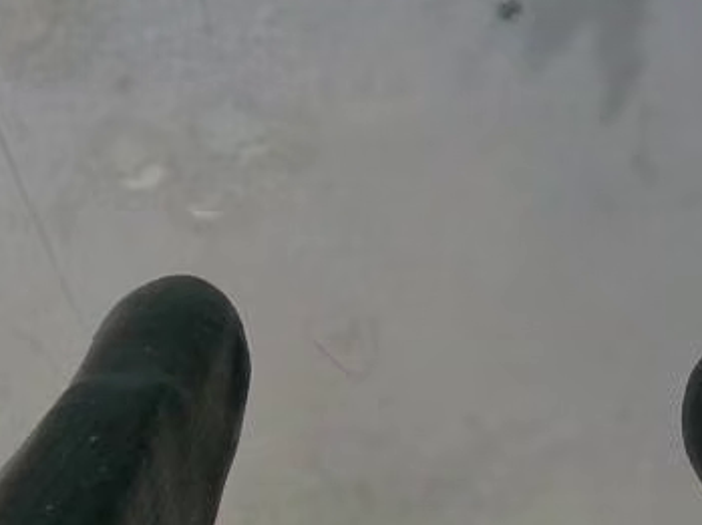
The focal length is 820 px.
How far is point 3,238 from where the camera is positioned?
14.52 inches

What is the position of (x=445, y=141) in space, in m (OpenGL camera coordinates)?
(0.041, 0.052, -0.351)

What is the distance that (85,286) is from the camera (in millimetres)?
377

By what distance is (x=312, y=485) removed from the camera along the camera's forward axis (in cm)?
42.8

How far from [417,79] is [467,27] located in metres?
0.029

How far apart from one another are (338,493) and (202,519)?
14.15 inches

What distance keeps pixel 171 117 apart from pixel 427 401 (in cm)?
18.2

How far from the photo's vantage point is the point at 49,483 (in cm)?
6.5

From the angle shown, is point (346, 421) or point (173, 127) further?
point (346, 421)

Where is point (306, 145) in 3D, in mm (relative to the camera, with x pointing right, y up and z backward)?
(-18, 49, -352)

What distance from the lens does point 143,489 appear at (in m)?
0.068

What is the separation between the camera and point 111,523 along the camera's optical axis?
0.208 feet

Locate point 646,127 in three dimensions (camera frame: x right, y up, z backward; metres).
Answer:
(0.129, 0.059, -0.349)

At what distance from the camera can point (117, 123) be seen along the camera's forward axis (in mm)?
348

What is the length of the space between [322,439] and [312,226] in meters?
0.117

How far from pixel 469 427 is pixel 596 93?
0.178m

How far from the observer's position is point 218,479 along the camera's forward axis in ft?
0.299

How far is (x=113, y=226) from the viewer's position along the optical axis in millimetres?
366

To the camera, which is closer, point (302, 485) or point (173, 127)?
point (173, 127)

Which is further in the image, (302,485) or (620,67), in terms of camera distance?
(302,485)

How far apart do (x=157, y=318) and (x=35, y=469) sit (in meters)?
0.028
